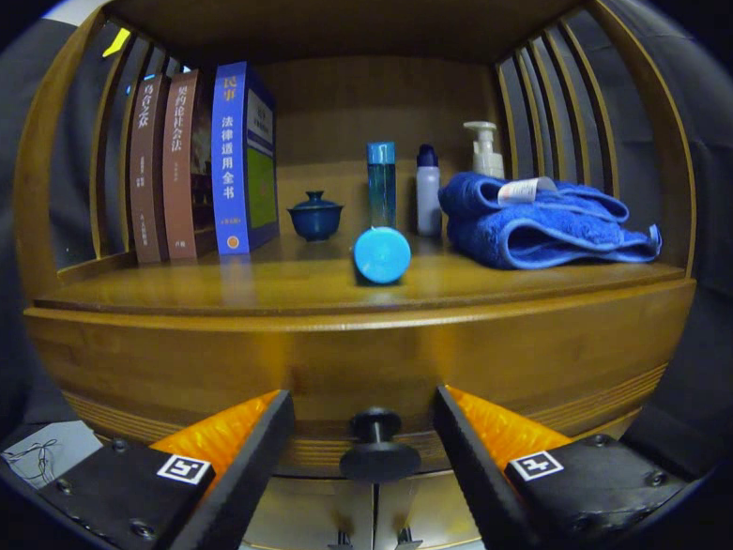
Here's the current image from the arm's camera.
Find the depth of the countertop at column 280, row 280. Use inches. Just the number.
7.5
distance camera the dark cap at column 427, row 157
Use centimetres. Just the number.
37.5
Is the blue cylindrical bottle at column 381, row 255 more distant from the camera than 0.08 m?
Yep.
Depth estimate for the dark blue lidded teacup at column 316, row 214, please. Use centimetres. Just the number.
36.0
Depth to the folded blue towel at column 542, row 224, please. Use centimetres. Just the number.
18.1
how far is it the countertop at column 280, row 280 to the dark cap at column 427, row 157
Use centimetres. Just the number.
29.3
